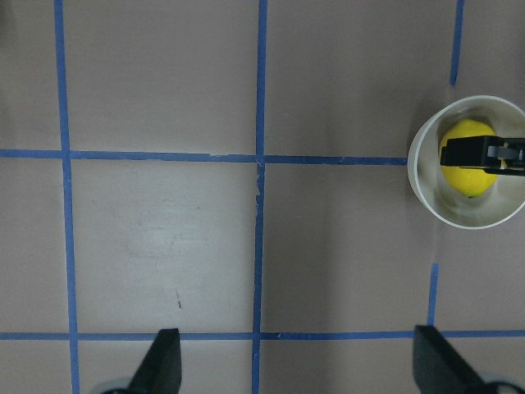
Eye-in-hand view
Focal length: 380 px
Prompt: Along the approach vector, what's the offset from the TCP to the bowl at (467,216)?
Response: approximately 31.2 centimetres

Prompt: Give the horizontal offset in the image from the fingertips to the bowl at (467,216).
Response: 23.4 centimetres to the right

